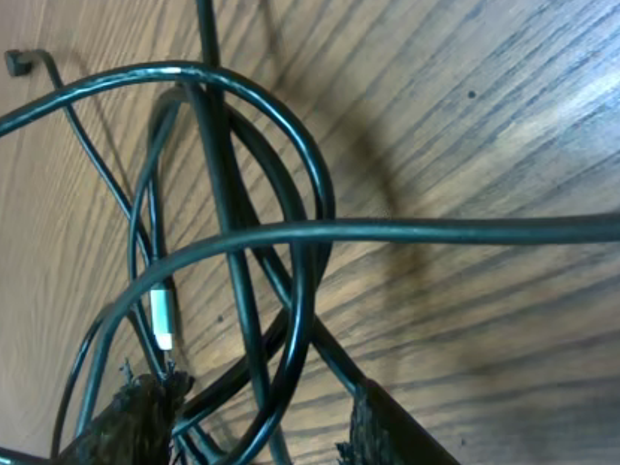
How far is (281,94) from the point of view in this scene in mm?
150

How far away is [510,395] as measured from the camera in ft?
0.390

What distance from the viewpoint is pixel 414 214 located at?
126 millimetres

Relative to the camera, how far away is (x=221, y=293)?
19.3cm

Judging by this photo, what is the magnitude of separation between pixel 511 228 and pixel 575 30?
46mm

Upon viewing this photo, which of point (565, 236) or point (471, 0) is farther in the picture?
point (471, 0)

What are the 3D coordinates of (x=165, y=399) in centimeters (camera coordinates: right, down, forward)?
(-2.6, 3.0, 8.4)

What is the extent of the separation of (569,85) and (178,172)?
5.71 inches

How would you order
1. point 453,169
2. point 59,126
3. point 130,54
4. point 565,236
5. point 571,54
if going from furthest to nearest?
point 59,126
point 130,54
point 453,169
point 571,54
point 565,236

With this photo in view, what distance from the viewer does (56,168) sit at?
0.295 meters

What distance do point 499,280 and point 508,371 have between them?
0.022m

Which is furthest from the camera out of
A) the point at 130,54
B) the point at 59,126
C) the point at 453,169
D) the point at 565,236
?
the point at 59,126

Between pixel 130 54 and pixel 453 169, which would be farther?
pixel 130 54

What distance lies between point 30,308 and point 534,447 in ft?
1.348

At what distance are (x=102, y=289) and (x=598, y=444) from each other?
0.251m

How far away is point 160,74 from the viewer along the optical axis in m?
0.120

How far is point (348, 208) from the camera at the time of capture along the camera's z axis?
140 millimetres

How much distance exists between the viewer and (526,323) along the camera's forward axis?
113 millimetres

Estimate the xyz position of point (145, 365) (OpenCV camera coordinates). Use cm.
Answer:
(-8.8, 7.1, 25.4)

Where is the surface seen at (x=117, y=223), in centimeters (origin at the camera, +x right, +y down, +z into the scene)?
(-10.2, -0.5, 24.9)

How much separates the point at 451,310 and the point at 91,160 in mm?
197

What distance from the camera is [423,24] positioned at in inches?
4.50

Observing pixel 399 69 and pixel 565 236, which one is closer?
pixel 565 236
